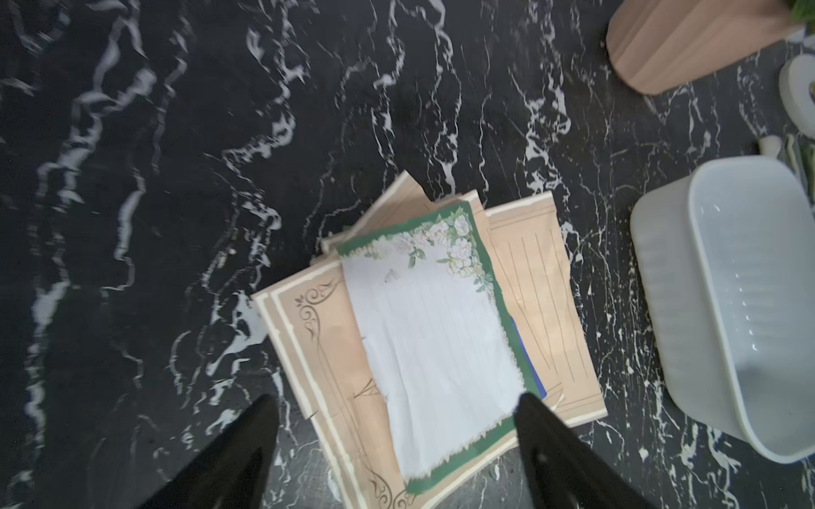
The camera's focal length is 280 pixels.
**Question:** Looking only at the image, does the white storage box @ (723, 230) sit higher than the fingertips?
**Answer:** Yes.

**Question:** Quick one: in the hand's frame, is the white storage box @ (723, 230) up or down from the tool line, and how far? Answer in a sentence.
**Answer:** The gripper's vertical error to the white storage box @ (723, 230), expressed in its own frame, is 3.8cm down.

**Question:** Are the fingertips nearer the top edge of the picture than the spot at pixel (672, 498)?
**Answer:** Yes.

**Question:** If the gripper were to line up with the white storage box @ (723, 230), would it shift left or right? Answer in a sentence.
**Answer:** Aligning the TCP with the white storage box @ (723, 230) requires a shift to the right.

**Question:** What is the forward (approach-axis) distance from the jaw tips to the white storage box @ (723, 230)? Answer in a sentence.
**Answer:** The axial distance from the jaws to the white storage box @ (723, 230) is 22.8cm.

